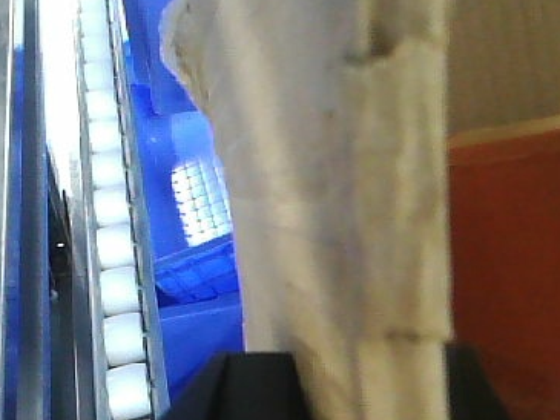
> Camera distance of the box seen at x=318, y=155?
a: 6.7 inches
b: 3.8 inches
b
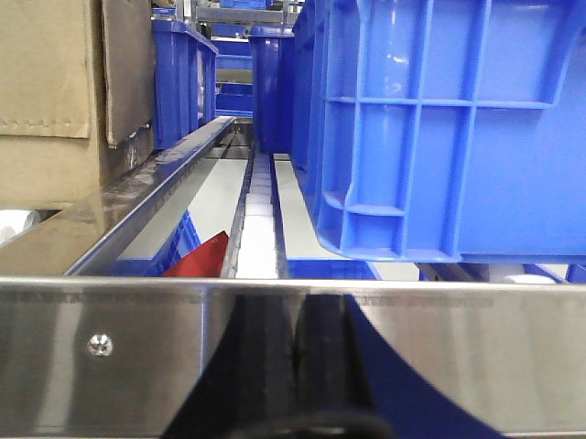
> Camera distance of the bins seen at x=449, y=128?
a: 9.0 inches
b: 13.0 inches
a
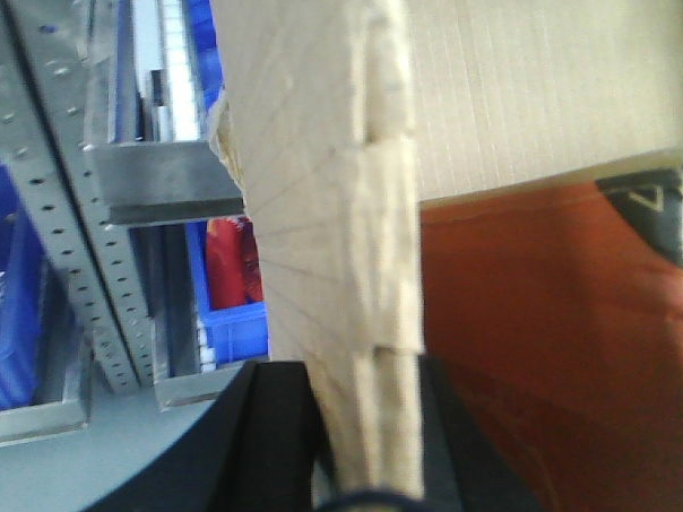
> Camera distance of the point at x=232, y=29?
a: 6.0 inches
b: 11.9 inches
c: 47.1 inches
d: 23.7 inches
a
